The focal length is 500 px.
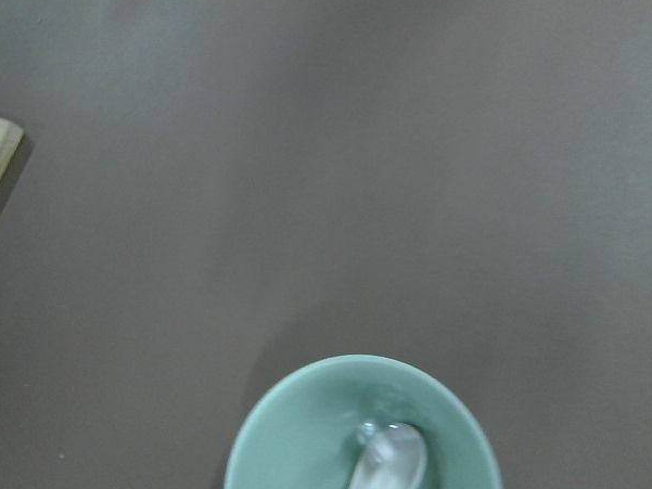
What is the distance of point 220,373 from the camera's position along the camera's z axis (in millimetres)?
327

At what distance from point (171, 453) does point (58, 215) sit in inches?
7.91

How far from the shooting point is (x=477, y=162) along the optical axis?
0.33 m

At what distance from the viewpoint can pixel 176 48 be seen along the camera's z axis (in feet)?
1.34

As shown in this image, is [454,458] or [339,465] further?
[339,465]

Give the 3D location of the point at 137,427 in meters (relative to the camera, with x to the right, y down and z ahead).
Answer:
(-0.123, 0.120, 0.327)

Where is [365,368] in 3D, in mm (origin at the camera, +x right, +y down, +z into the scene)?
(20, 64, 260)

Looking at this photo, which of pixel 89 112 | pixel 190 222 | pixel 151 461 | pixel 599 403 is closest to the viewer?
pixel 599 403

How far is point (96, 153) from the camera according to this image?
0.40m

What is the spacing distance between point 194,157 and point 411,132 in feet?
0.53

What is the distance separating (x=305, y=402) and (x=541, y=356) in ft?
0.46

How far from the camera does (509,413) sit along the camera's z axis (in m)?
0.29

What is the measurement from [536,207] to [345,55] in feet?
0.58

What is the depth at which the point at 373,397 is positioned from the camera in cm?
27.7

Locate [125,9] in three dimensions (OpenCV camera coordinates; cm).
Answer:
(-17.3, -20.3, 43.2)

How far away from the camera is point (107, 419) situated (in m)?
0.33

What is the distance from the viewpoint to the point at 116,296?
35.6 cm

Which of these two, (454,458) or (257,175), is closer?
(454,458)

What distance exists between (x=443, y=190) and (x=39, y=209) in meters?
0.31

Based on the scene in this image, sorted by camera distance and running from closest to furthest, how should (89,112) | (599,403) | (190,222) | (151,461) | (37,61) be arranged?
(599,403) → (151,461) → (190,222) → (89,112) → (37,61)

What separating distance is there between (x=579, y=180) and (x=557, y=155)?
2.2cm

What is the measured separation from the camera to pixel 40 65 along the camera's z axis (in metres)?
0.43
